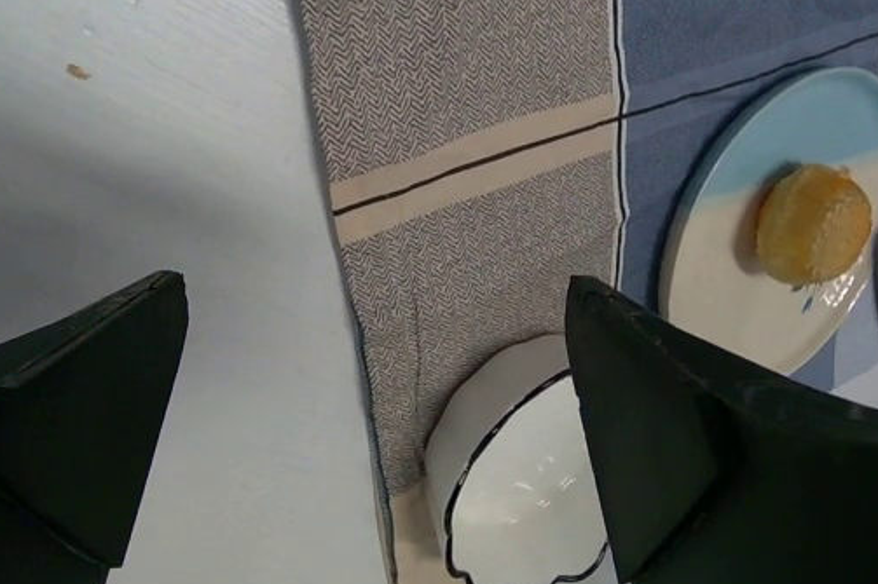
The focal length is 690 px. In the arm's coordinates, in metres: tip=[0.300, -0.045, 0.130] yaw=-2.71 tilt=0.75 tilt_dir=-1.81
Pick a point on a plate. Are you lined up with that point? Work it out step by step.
Plate: at (831, 117)
Where the gripper would land if it went straight down: (222, 168)
Offset right in the image ≈ 0.350 m
Offset up in the image ≈ -0.010 m, after correcting for the viewing angle (in raw pixels, the point is above the landing spot)
Image right, in the arm's axes = (cos(yaw), sin(yaw)) = (cos(-2.71), sin(-2.71)) = (-0.908, -0.418)
Image up, in the arm's axes = (-sin(yaw), cos(yaw)) = (0.418, -0.908)
Move = offset right × image right + offset up × image up = 0.350 × (-0.908, -0.418) + (-0.010) × (0.418, -0.908) = (-0.322, -0.137) m
Goal = tip + move = (0.300, -0.045) + (-0.322, -0.137) = (-0.022, -0.182) m
Length of the move = √((-0.322)² + (-0.137)²) = 0.350 m
Lined up (within 0.02 m)? 0.350 ≥ 0.02, so no
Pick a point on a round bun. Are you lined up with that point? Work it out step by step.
Round bun: at (816, 215)
Where the gripper would land if it went straight down: (222, 168)
Offset right in the image ≈ 0.295 m
Offset up in the image ≈ -0.052 m
Image right, in the arm's axes = (cos(yaw), sin(yaw)) = (cos(-2.71), sin(-2.71)) = (-0.908, -0.418)
Image up, in the arm's axes = (-sin(yaw), cos(yaw)) = (0.418, -0.908)
Move = offset right × image right + offset up × image up = 0.295 × (-0.908, -0.418) + (-0.052) × (0.418, -0.908) = (-0.290, -0.076) m
Goal = tip + move = (0.300, -0.045) + (-0.290, -0.076) = (0.010, -0.121) m
Length of the move = √((-0.290)² + (-0.076)²) = 0.300 m
Lined up (within 0.02 m)? 0.300 ≥ 0.02, so no
